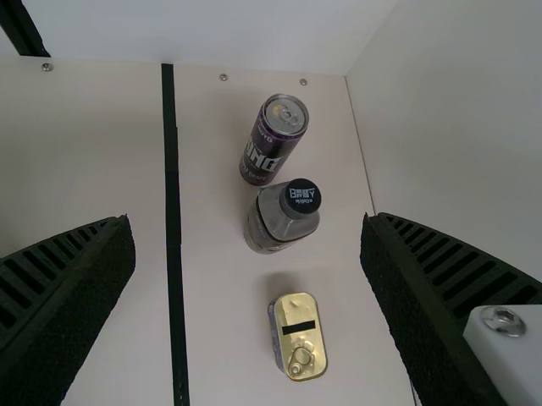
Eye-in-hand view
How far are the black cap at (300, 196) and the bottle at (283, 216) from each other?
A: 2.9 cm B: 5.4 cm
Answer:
A
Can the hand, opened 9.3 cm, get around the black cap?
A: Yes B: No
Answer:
A
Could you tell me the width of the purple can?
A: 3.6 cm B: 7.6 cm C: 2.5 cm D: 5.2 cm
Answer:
D
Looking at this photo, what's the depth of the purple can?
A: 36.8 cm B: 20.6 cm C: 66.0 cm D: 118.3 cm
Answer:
A
